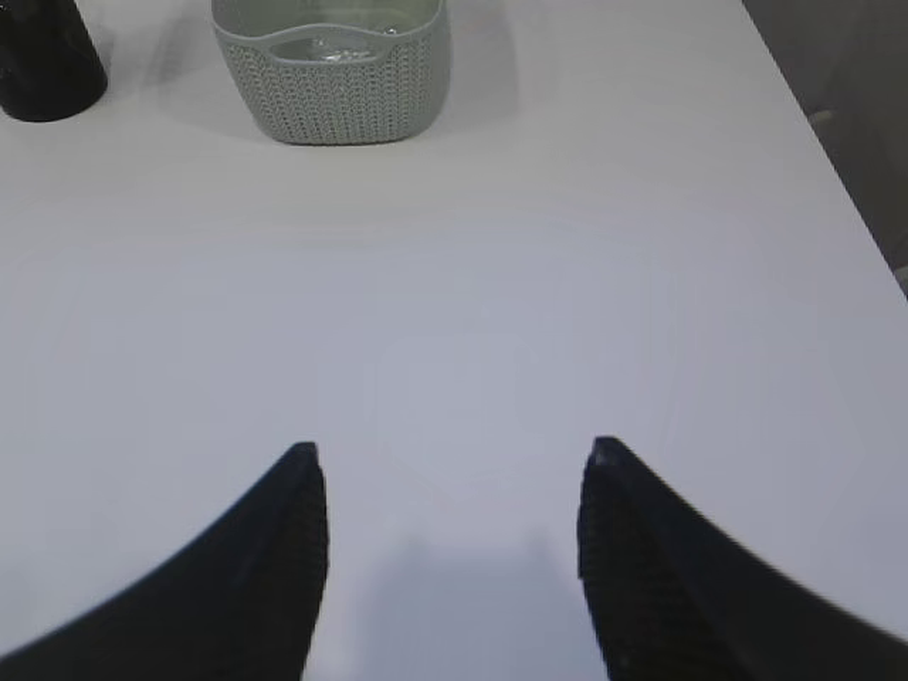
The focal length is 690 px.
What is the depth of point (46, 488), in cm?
34.8
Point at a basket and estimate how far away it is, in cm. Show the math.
Position in the image: (329, 71)
Edges: (231, 72), (449, 72)
Apparent size = 449 − 231 = 218 px
Physical size ≈ 14.7 cm
Depth = focal length × physical size / apparent size = 690 × 14.7 / 218 = 46.5 cm
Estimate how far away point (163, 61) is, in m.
0.571
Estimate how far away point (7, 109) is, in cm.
52.3
